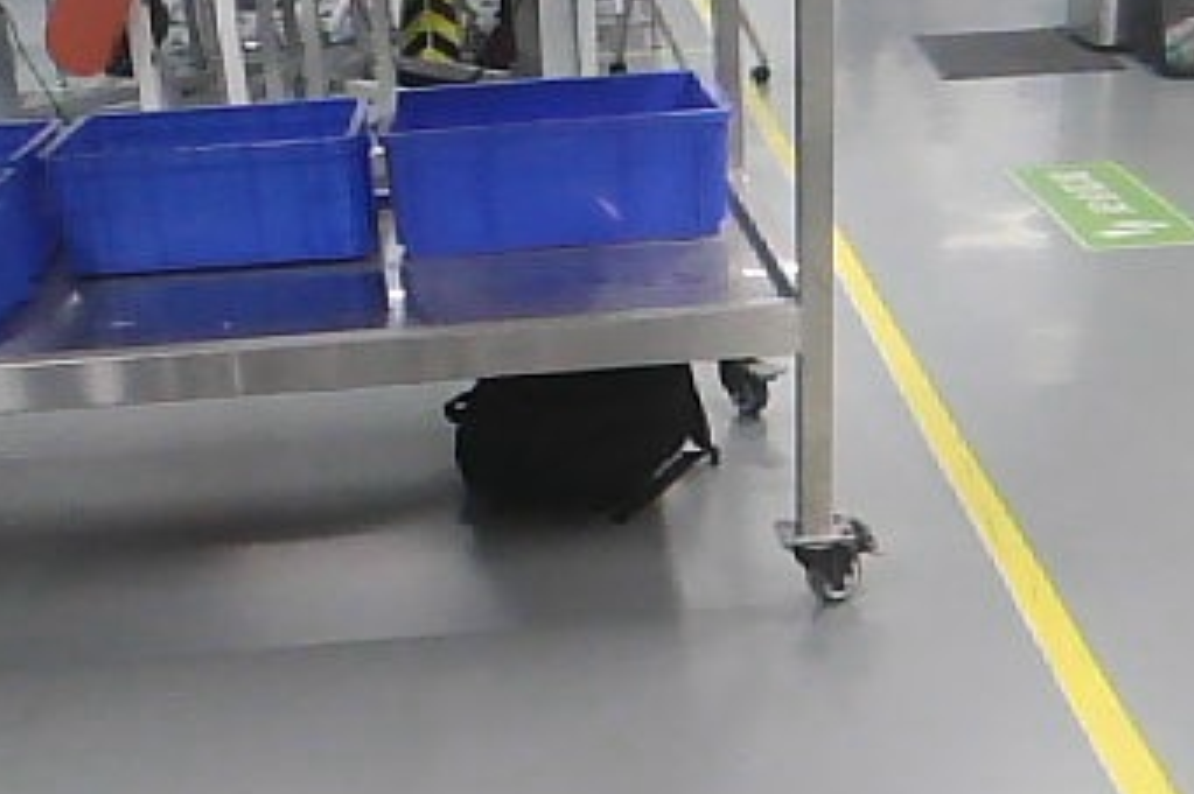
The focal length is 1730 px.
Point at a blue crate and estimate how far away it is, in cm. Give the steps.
Pixel: (243, 183)
Endpoints: (55, 198), (369, 177)
Size in pixels = √((369 - 55)² + (198 - 177)²) = 315 px
Real size ≈ 40.2 cm
Depth = focal length · real size / size in pixels = 1730 · 40.2 / 315 = 220.8 cm
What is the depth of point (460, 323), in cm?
200.1
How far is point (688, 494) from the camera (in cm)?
247.1
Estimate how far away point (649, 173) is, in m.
2.256
